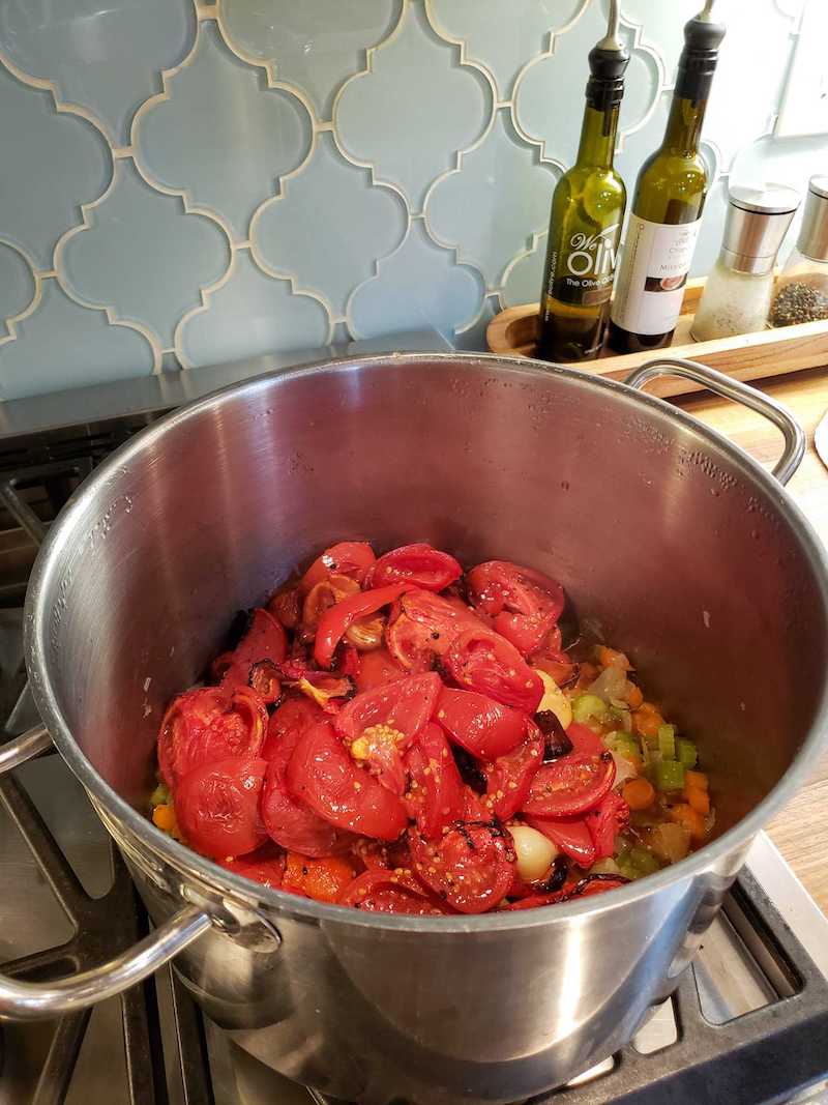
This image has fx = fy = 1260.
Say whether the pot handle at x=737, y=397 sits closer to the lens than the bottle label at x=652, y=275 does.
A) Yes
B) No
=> A) Yes
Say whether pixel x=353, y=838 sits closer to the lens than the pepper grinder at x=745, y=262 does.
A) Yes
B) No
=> A) Yes
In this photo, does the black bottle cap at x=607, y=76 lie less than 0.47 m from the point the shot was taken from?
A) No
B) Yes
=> A) No
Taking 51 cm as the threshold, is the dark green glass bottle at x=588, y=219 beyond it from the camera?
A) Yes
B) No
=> A) Yes
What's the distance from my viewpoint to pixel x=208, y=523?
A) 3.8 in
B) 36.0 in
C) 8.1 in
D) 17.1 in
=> B) 36.0 in
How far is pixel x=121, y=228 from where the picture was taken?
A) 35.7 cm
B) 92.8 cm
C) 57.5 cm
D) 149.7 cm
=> B) 92.8 cm
